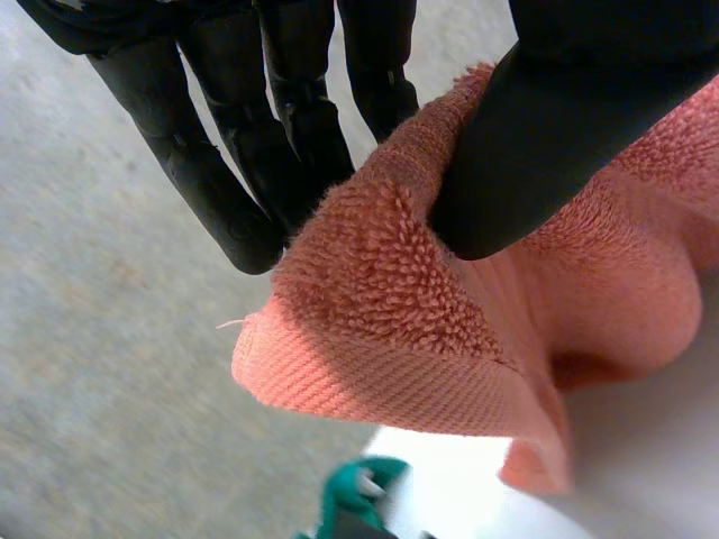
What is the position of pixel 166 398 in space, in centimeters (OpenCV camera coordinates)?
(-25.1, 16.2, 56.8)

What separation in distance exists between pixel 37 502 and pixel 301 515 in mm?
323

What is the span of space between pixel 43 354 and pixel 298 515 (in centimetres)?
38.9

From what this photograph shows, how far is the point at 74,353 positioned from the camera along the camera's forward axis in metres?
0.54

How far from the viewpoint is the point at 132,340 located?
0.56m

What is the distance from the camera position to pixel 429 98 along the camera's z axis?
687 millimetres

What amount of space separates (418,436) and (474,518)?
172 millimetres

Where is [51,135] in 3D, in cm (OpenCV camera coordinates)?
(-38.8, -17.3, 54.7)

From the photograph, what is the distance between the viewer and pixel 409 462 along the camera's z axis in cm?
50.8

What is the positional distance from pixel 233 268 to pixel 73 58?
0.33m

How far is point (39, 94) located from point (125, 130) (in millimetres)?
102

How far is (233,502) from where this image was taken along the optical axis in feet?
1.91

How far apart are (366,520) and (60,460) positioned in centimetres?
39.5

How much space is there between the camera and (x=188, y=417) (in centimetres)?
57.4

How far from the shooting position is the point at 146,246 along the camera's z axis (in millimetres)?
573

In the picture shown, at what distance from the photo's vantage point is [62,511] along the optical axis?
0.53 metres

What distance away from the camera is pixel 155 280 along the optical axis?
0.57m

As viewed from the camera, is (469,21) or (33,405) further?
(469,21)

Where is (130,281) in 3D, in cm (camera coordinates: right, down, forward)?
(-29.6, 1.0, 56.6)

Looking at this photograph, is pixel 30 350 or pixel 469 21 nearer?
pixel 30 350
